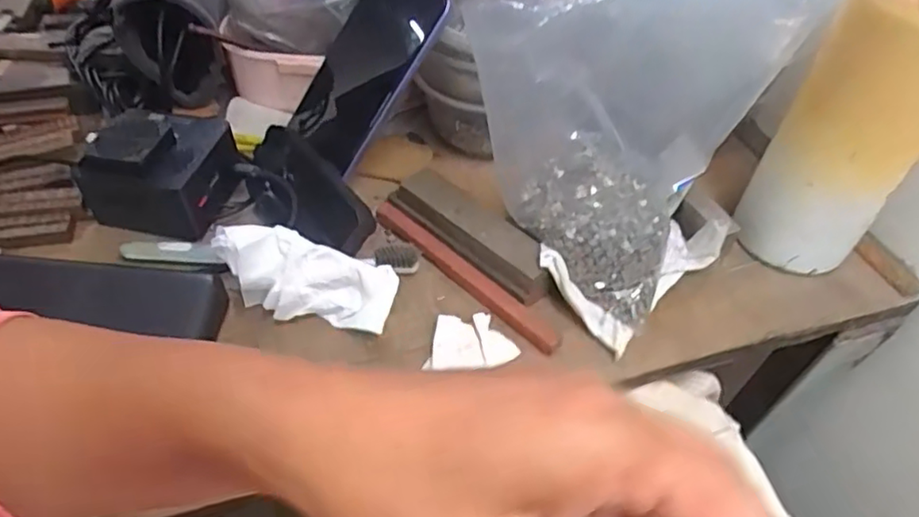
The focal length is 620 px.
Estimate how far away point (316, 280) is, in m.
0.338
